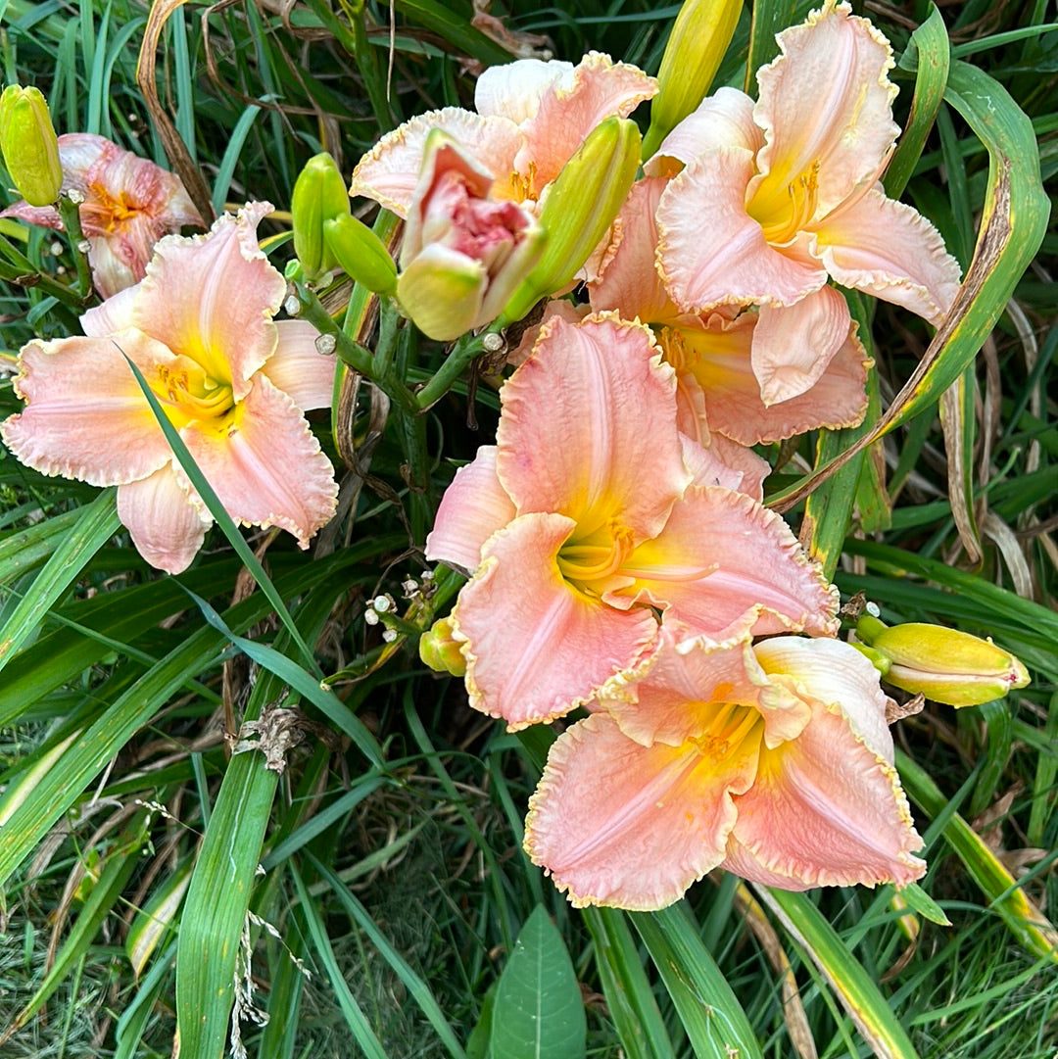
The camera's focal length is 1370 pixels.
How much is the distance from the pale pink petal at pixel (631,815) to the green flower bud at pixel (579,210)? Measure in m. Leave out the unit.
0.186

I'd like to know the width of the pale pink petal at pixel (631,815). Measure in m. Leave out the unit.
0.061

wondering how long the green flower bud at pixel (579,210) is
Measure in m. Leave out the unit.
0.069

